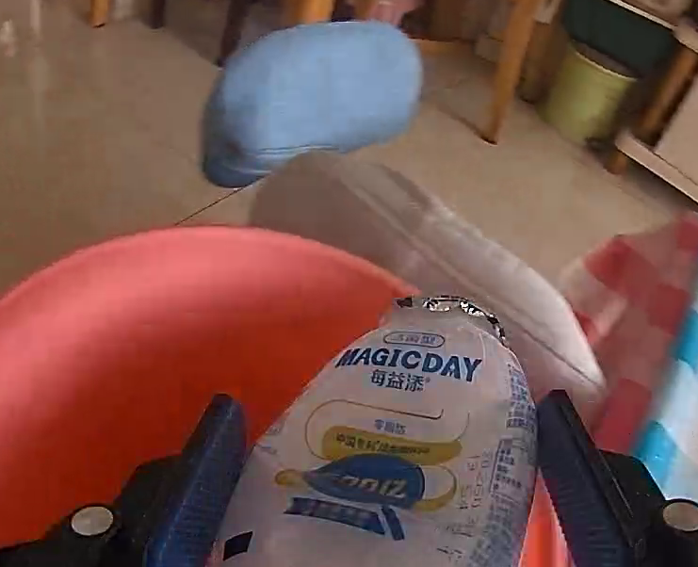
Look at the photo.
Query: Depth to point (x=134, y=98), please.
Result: In this image, the depth of point (x=134, y=98) is roughly 119.3 centimetres.
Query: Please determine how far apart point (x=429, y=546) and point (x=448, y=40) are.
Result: Going straight from point (x=429, y=546) to point (x=448, y=40) covers 184.7 centimetres.
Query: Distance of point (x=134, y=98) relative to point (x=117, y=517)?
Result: The distance of point (x=117, y=517) from point (x=134, y=98) is about 128.6 centimetres.
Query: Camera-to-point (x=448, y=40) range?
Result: In camera coordinates, point (x=448, y=40) has a depth of 171.2 centimetres.
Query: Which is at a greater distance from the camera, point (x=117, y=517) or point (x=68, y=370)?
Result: Given point (x=117, y=517) and point (x=68, y=370), the farther one from the lens is point (x=68, y=370).
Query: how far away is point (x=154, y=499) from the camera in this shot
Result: Point (x=154, y=499) has a depth from the camera of 7.9 centimetres.
